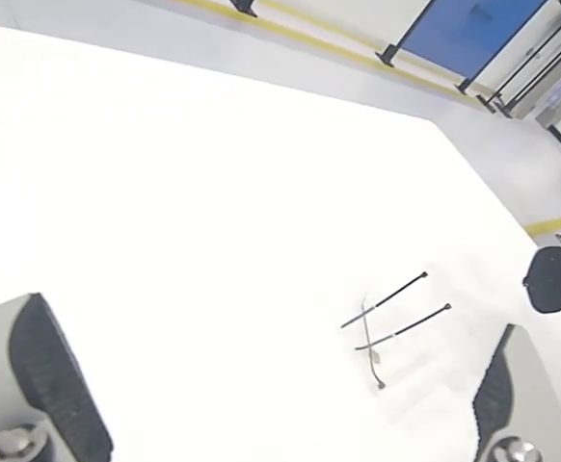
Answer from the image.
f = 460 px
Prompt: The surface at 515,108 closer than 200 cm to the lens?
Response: no

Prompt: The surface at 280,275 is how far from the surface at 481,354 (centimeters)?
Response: approx. 24.6 cm

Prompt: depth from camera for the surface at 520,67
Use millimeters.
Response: approx. 4525 mm

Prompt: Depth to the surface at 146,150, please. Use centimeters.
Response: approx. 37.7 cm

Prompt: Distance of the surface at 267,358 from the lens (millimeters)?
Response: approx. 297 mm

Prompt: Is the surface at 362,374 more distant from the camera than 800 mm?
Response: no

